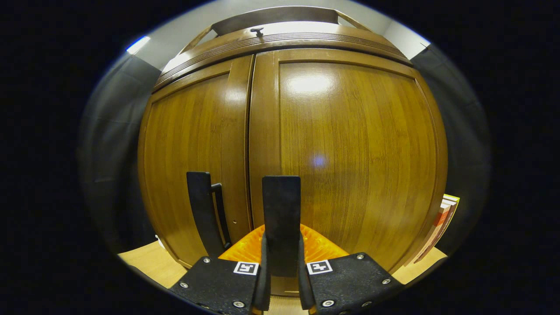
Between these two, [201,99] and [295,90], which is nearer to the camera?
[295,90]

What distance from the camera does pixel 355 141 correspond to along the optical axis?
0.14 metres

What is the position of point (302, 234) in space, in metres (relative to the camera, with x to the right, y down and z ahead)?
(0.020, 0.078, 0.113)

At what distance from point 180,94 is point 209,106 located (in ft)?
0.30

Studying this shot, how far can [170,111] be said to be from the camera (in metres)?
0.17

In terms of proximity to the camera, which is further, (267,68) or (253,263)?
(267,68)

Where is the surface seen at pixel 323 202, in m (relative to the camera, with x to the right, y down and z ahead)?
(0.047, 0.053, 0.143)

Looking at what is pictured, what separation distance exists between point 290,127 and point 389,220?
0.622ft

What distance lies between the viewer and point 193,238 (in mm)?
171

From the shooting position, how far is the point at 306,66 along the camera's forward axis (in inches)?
5.49

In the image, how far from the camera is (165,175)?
17.5 centimetres

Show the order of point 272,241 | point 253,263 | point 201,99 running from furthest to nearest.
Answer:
point 201,99 > point 272,241 > point 253,263

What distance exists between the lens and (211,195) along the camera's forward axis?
120 millimetres

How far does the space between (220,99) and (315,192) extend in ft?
0.58

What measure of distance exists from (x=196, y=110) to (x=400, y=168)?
28.9 cm

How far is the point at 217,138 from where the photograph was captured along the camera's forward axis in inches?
6.32

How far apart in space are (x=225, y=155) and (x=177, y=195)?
0.392 ft

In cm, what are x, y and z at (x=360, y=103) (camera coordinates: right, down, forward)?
(9.4, -7.6, 13.2)

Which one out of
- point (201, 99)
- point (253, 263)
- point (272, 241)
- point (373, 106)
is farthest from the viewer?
point (201, 99)

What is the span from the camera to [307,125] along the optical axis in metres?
0.14

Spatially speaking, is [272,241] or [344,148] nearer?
[272,241]

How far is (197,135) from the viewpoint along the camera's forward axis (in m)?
0.17

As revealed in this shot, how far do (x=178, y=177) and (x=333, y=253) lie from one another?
0.723ft
